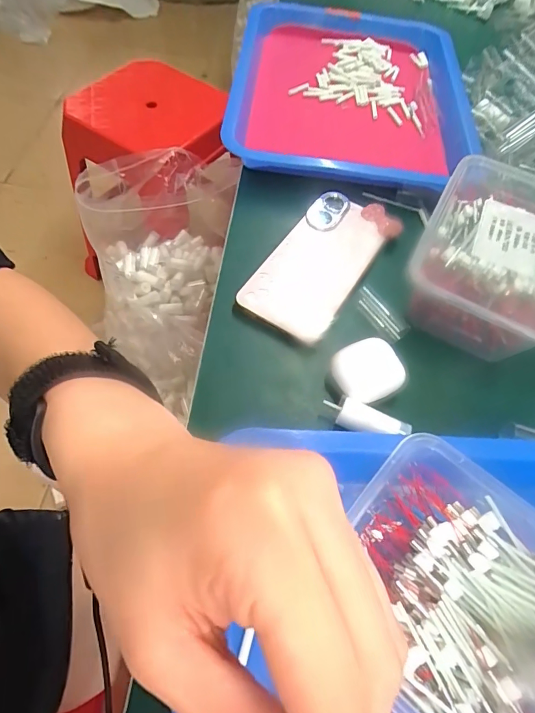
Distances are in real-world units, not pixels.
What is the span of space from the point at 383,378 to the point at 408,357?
5.1 centimetres

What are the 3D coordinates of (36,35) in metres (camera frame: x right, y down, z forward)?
(-0.967, -1.341, 1.765)

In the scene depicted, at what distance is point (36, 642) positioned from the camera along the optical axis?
1.305ft

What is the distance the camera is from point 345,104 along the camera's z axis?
500mm

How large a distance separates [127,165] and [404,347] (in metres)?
0.580

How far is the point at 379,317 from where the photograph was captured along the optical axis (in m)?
0.338

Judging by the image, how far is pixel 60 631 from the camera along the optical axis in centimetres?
42.3

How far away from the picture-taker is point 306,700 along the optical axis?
0.081m

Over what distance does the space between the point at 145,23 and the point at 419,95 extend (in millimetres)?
2158

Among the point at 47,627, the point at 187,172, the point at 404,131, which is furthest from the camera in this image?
the point at 187,172

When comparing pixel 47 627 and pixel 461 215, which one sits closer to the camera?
pixel 461 215

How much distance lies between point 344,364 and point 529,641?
180 mm

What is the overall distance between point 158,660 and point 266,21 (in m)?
0.687

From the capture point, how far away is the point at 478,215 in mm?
338

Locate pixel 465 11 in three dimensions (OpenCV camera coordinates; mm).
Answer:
(310, -539, 660)

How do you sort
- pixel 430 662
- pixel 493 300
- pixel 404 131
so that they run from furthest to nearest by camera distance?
pixel 404 131 → pixel 493 300 → pixel 430 662

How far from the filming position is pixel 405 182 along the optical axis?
0.410 meters

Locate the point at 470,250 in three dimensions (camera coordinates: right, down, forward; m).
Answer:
(0.151, -0.079, 0.314)

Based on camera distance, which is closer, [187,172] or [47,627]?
[47,627]

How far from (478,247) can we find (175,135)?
3.430ft

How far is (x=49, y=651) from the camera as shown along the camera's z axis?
1.341ft

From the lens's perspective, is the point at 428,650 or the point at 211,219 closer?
the point at 428,650

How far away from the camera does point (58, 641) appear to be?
16.51 inches
